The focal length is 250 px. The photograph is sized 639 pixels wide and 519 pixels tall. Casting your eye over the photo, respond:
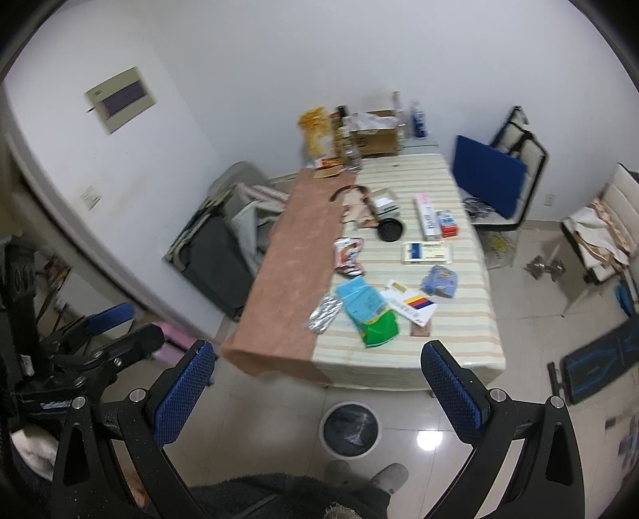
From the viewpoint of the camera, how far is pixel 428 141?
104.1 centimetres

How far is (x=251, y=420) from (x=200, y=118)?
1.884 m

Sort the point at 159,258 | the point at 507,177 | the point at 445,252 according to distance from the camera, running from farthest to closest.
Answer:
1. the point at 159,258
2. the point at 507,177
3. the point at 445,252

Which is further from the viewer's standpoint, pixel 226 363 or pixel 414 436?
pixel 226 363

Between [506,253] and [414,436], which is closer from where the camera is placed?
[414,436]

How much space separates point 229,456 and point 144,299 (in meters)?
1.047

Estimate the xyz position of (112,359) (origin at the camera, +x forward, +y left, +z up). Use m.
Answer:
(0.109, 0.125, -0.054)

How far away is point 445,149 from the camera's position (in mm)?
1139

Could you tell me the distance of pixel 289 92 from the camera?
108.6cm

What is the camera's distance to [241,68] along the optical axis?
38.76 inches

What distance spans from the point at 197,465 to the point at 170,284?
1.123 m

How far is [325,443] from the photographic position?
819 mm

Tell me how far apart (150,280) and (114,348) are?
4.099 feet

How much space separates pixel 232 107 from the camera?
3.946ft

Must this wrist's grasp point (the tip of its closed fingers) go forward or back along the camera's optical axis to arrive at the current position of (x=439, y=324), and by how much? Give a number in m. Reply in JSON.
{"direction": "forward", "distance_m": 0.382}

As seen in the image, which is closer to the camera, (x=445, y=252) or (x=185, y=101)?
(x=445, y=252)

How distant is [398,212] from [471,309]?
402 mm

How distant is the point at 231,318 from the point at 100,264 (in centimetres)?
95.2

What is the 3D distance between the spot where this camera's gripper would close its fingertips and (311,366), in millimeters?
505

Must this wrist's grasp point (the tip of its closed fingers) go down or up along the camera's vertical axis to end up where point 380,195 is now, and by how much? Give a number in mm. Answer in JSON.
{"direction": "up", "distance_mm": 293}

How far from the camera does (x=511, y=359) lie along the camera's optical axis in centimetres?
94.7

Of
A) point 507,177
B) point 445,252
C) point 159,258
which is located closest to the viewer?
point 445,252

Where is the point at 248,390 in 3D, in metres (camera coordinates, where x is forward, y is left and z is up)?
(1.287, 0.386, -0.681)

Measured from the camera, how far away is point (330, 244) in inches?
30.92

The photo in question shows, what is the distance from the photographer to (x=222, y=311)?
5.186 ft

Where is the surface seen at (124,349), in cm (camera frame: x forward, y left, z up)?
(11.8, 12.1, -4.8)

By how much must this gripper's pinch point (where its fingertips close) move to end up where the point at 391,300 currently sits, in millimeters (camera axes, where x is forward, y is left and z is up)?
(465, -188, -32)
